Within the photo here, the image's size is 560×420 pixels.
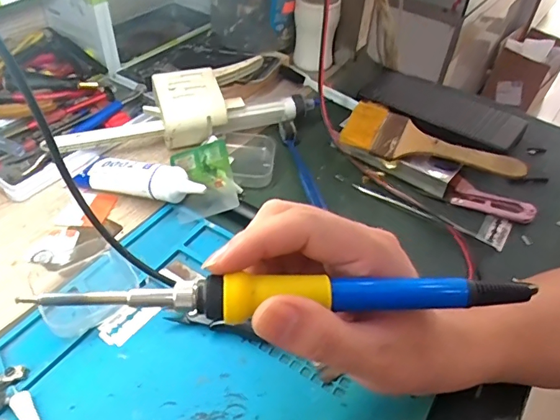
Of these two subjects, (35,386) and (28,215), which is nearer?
(35,386)

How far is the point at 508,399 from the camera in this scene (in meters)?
0.29

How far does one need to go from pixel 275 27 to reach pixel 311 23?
0.05m

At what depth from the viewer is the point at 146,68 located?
1.852 feet

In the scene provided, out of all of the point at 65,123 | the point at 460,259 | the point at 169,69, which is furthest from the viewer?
the point at 169,69

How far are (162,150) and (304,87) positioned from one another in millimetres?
194

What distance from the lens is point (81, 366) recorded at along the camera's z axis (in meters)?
0.29

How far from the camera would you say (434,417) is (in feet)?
0.92

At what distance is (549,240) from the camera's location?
1.303 feet

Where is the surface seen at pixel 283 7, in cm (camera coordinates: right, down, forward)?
(0.4, -23.6, 54.5)

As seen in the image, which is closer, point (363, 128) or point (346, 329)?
point (346, 329)

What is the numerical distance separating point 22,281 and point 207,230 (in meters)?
0.14

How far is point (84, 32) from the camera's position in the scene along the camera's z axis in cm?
51.1

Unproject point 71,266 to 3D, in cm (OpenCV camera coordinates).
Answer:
(-15.6, 4.2, 35.0)

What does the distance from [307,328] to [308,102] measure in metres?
0.34

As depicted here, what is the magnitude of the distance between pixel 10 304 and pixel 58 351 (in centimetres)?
6.2

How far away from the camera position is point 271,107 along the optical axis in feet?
1.56

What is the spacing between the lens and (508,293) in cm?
20.8

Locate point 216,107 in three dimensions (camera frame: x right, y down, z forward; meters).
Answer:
(-0.060, -0.096, 0.437)

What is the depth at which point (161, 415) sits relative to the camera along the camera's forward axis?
0.910 ft

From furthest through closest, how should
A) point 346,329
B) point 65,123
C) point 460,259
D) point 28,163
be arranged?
1. point 65,123
2. point 28,163
3. point 460,259
4. point 346,329

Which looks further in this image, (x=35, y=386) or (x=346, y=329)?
(x=35, y=386)

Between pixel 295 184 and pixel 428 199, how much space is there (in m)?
0.12
